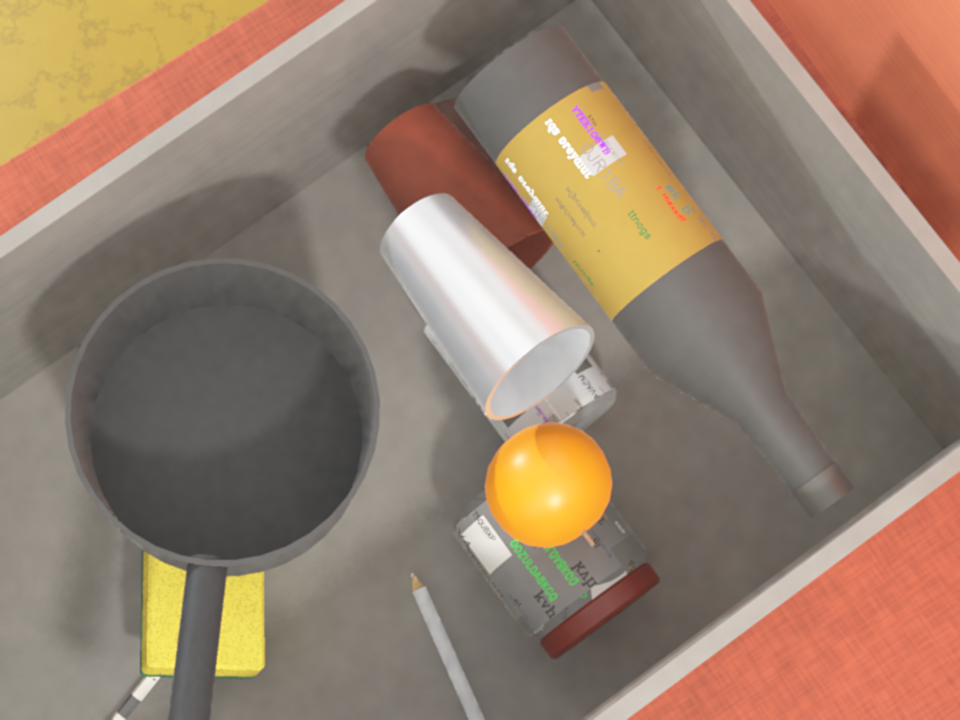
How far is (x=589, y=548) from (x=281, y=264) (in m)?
0.287

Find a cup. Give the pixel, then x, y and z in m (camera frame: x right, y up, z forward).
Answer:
[485,307], at (0.003, 0.028, 1.026)

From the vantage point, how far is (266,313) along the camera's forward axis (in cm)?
115.1

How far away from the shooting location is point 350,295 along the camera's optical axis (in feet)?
4.083

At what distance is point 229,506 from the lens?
44.35 inches

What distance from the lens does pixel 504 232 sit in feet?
3.612

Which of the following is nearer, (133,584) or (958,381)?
(958,381)

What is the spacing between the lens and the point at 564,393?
1156 millimetres

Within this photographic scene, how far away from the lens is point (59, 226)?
1043mm

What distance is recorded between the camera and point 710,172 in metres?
1.258

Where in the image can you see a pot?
(221, 432)

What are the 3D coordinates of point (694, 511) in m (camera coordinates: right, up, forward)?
(0.135, -0.096, 1.215)

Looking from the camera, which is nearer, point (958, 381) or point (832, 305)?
point (958, 381)

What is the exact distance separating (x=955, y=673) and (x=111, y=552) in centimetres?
53.3

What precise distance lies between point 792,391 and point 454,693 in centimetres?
28.7

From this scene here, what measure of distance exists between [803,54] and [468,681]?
0.466 m

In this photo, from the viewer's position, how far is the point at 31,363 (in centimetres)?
121.0

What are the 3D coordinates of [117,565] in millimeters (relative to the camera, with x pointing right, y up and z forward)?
(-228, -129, 1212)

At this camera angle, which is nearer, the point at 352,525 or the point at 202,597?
the point at 202,597
